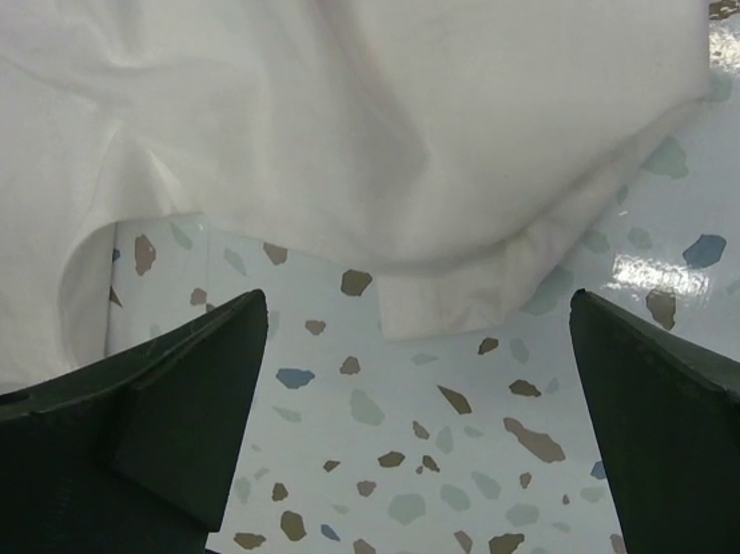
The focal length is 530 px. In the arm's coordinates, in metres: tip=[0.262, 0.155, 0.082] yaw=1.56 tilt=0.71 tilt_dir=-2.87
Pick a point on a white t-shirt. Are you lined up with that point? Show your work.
White t-shirt: pixel (452, 294)
Going straight down, the gripper lands at: (457, 252)
Gap right in the image: about -0.002 m
Gap up in the image: about -0.018 m
Image right, in the arm's axes = (cos(yaw), sin(yaw)) = (cos(1.56), sin(1.56)) = (0.011, 1.000)
Image up, in the arm's axes = (-sin(yaw), cos(yaw)) = (-1.000, 0.011)
Move = gap right * image right + gap up * image up = -0.002 * (0.011, 1.000) + (-0.018) * (-1.000, 0.011) = (0.018, -0.002) m
Target = tip + move = (0.262, 0.155) + (0.018, -0.002) = (0.280, 0.153) m
Length of the move = sqrt(0.018^2 + (-0.002)^2) = 0.018 m
Lined up (within 0.02 m)? 0.018 < 0.02, so yes
